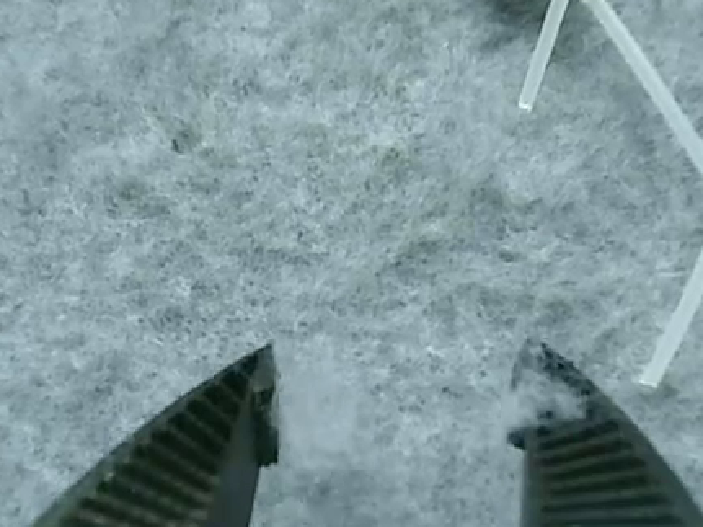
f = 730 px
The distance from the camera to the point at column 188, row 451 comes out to 10.5cm.
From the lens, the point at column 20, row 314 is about 14.2cm away.
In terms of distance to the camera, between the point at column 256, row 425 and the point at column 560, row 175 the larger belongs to the point at column 560, row 175.
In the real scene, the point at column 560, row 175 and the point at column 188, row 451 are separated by 8.4cm, point to point.
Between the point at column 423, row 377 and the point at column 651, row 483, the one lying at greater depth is the point at column 423, row 377.
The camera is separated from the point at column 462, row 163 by 14.2cm.
